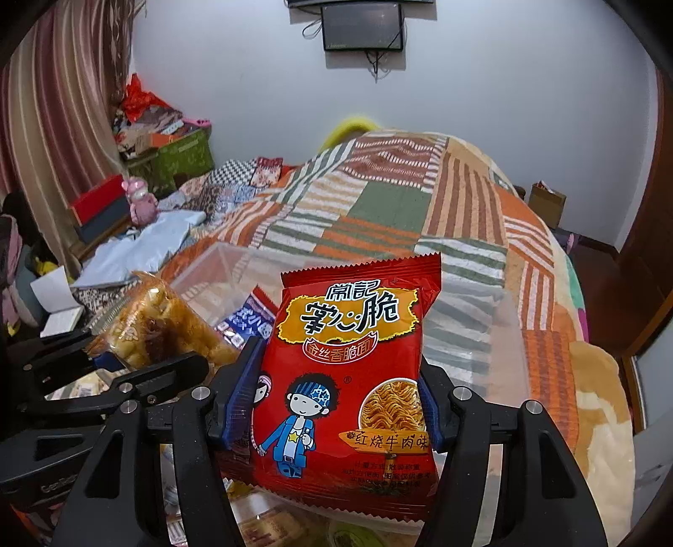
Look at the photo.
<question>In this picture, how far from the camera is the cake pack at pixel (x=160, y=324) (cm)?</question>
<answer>Somewhere near 11.0 centimetres.</answer>
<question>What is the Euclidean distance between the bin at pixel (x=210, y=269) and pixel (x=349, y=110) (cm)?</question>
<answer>Around 136.3 centimetres.</answer>
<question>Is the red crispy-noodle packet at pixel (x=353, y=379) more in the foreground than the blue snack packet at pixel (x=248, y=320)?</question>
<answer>yes</answer>
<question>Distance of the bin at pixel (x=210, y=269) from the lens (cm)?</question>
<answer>Roughly 22.2 centimetres from the viewpoint.</answer>
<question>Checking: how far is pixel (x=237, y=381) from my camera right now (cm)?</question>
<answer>The depth is 8.5 centimetres.</answer>
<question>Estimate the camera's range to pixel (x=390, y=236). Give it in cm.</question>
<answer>I'd say 33.5 centimetres.</answer>
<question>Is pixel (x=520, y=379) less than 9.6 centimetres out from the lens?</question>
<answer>no</answer>
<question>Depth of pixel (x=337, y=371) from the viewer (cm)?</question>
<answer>Roughly 9.5 centimetres from the viewpoint.</answer>
